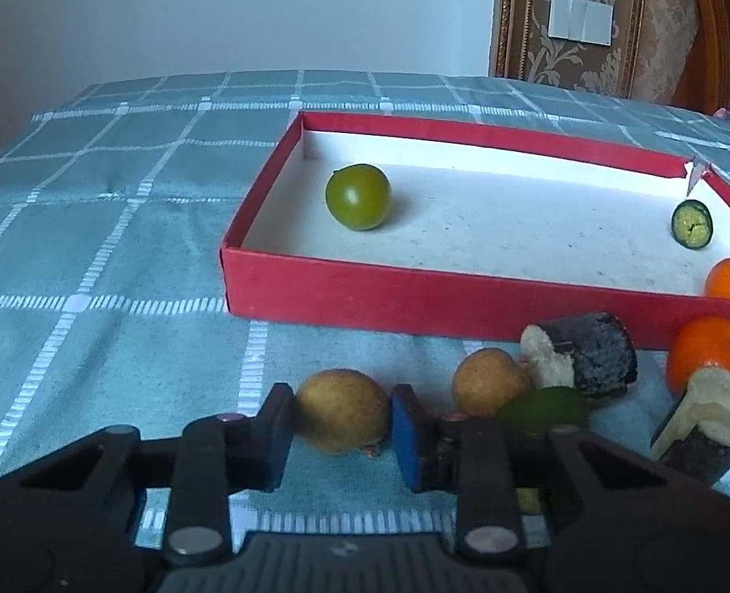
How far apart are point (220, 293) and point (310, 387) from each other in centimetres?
10.0

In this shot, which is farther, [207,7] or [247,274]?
[207,7]

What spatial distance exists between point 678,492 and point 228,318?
183 millimetres

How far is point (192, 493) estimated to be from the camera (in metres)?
0.073

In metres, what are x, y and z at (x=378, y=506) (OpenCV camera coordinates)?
(0.004, 0.064, 0.145)

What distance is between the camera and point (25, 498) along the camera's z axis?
0.198ft

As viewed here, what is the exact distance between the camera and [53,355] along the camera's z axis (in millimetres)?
181

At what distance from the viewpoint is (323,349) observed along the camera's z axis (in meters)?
0.200

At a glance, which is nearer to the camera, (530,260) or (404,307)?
(404,307)

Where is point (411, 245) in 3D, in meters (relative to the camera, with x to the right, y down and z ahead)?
(0.024, -0.026, 0.260)

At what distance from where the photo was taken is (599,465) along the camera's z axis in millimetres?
84

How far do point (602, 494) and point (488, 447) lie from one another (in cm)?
2.6

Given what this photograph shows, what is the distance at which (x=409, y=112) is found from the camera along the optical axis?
46.3cm

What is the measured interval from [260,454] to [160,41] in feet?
2.609

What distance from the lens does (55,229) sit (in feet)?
0.856

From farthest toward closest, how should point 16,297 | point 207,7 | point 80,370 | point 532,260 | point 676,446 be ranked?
point 207,7, point 532,260, point 16,297, point 80,370, point 676,446

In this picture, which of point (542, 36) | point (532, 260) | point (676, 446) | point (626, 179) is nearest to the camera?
point (676, 446)

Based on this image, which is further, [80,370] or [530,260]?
[530,260]

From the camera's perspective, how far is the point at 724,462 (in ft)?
0.431

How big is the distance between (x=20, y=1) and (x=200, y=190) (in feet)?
2.094

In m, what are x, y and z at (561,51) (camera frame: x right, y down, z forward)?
(0.388, -0.470, 0.852)

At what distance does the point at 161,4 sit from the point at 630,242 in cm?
74.4

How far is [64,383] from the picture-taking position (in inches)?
6.73
